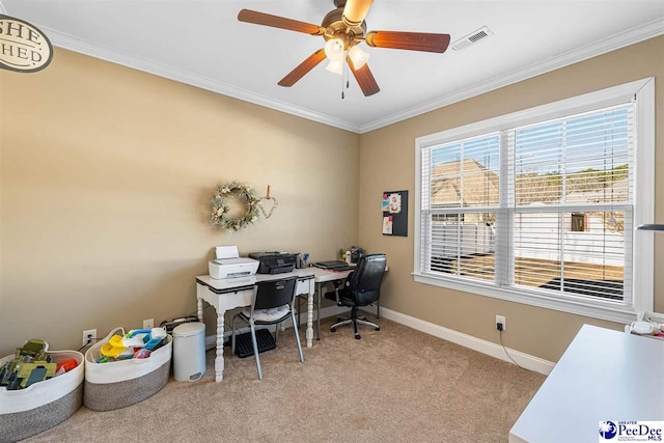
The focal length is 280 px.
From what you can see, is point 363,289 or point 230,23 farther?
point 363,289

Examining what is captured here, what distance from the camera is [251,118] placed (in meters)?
3.14

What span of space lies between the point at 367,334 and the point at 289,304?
3.62ft

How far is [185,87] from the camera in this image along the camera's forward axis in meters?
2.72

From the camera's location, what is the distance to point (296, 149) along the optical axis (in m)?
3.51

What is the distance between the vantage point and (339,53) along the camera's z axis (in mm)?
1729

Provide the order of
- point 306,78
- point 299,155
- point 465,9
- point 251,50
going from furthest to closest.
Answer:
point 299,155 → point 306,78 → point 251,50 → point 465,9

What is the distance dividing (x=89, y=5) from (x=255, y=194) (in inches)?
71.6

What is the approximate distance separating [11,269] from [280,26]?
2.50 meters

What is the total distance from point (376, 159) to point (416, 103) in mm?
908

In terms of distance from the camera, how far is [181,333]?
7.36 ft

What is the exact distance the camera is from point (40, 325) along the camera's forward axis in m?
2.12

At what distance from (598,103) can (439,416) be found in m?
2.60

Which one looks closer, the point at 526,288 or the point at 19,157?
the point at 19,157

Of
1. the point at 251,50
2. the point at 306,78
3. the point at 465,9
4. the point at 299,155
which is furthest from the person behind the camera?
the point at 299,155

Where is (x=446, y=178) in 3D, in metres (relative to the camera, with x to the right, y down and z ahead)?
(1.30, -0.48, 3.21)

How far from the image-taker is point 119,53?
2365 mm

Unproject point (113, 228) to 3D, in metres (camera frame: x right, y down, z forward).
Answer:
(-1.84, 0.06, 2.38)

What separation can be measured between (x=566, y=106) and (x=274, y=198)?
112 inches

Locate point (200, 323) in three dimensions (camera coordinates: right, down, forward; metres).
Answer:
(-1.16, 0.90, 2.50)

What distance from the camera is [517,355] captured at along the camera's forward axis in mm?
2549

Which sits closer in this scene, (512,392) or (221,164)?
(512,392)

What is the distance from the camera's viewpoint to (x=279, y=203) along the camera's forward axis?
3.37 m
